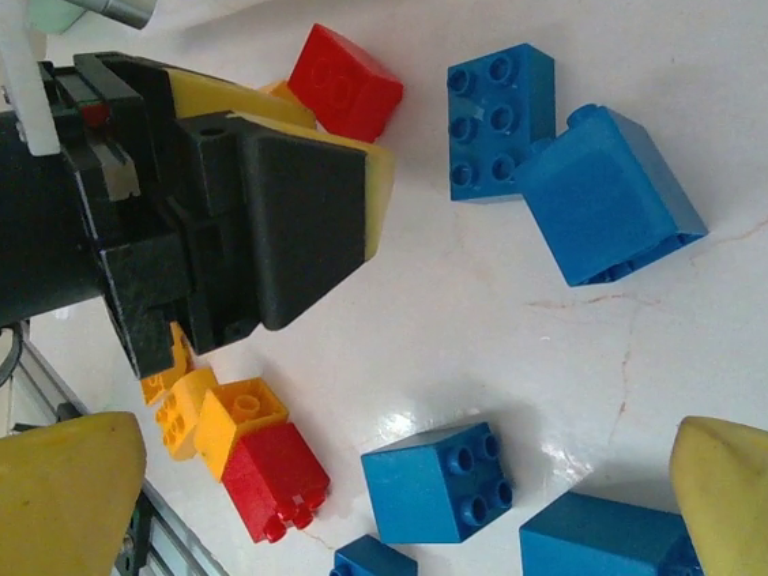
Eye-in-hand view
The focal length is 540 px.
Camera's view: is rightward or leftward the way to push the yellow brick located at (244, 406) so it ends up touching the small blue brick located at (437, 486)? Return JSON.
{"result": "rightward"}

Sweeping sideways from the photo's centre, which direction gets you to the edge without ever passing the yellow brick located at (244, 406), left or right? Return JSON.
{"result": "right"}

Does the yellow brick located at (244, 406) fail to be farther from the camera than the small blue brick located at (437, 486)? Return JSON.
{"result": "no"}

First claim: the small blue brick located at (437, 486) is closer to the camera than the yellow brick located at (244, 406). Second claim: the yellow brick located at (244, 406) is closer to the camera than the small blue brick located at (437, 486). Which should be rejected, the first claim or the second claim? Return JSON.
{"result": "the second claim"}

